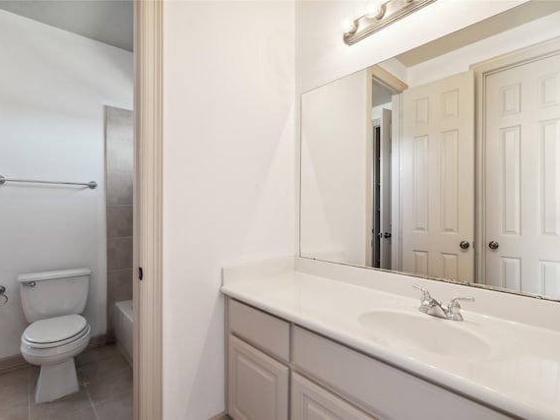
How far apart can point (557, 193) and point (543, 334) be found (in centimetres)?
43

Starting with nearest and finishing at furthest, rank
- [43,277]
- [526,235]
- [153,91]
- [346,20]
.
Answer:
[526,235] < [153,91] < [346,20] < [43,277]

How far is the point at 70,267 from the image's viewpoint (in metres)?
2.13

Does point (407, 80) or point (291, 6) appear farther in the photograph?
point (291, 6)

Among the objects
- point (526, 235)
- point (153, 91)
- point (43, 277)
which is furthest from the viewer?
point (43, 277)

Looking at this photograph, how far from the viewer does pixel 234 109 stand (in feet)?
4.72

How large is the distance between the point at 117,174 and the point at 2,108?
804 millimetres

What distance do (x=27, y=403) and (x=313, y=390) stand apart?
5.73 ft

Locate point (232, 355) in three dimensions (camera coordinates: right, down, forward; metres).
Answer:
(-0.22, 0.68, 1.33)

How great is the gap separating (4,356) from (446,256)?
274 cm

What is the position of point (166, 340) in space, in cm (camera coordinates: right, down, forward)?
(-49, 56, 122)

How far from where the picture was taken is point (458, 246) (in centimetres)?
113

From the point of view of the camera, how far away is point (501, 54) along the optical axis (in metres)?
1.04

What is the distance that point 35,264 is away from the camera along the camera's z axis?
2.00m

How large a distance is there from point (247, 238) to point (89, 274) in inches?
57.3

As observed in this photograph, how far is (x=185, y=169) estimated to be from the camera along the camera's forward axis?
127 centimetres

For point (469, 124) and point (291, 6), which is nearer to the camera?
point (469, 124)

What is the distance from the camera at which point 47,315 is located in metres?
1.94

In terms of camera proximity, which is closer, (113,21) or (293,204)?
(293,204)

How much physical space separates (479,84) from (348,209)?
0.74 metres

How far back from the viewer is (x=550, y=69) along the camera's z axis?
0.93m

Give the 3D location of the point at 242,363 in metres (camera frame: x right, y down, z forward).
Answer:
(-0.17, 0.68, 1.27)

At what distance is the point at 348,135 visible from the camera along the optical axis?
60.5 inches
